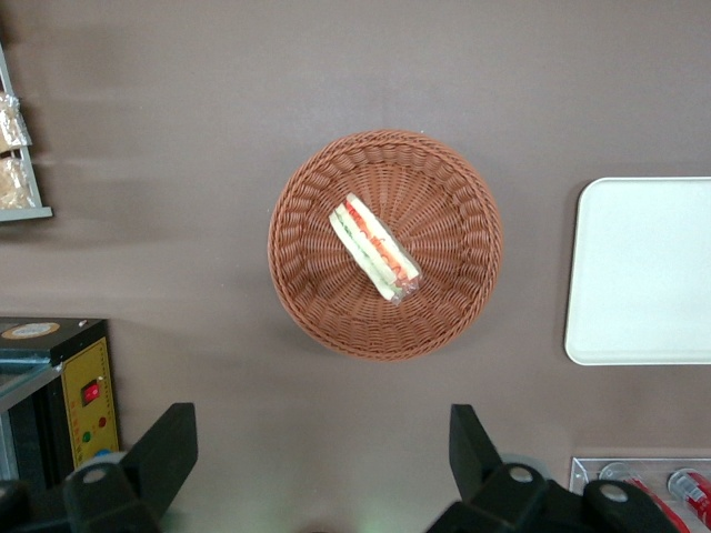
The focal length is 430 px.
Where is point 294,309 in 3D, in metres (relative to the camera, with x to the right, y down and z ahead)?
(-0.082, 0.047, 0.556)

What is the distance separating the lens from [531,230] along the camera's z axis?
1.924 ft

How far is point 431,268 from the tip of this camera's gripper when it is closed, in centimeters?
44.0

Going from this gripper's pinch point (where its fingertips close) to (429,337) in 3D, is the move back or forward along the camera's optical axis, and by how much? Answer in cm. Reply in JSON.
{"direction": "forward", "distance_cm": 41.0}

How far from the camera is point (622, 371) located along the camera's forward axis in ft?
2.066

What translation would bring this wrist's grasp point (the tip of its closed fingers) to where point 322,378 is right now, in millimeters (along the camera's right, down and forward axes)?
(-41, 104, 473)

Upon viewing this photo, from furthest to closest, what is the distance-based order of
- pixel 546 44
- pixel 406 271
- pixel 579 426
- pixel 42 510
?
pixel 579 426 → pixel 546 44 → pixel 406 271 → pixel 42 510

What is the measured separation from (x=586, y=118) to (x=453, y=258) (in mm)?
247

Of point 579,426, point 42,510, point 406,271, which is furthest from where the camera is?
point 579,426

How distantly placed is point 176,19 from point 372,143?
0.966ft

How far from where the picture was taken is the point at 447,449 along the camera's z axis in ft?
2.164

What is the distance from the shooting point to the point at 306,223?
1.878ft

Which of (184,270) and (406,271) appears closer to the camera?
(406,271)

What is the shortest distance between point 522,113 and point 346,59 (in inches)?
9.32

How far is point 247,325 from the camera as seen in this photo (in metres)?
0.619

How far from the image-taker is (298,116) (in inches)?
21.91

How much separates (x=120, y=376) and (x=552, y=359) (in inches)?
25.13

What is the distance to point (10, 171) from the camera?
54.1 cm

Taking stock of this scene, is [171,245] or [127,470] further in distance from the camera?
[171,245]

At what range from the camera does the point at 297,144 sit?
56.4 centimetres

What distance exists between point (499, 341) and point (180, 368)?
18.43 inches

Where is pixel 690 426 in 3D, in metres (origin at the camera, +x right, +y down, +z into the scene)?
(0.501, 0.234, 0.648)

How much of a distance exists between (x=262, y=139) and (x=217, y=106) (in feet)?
0.232

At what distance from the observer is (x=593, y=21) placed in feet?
1.739

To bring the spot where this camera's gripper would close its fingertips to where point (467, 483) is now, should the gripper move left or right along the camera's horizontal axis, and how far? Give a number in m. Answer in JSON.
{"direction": "right", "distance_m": 0.043}

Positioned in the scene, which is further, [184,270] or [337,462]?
[337,462]

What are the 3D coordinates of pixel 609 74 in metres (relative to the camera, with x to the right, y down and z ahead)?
(0.318, -0.251, 0.543)
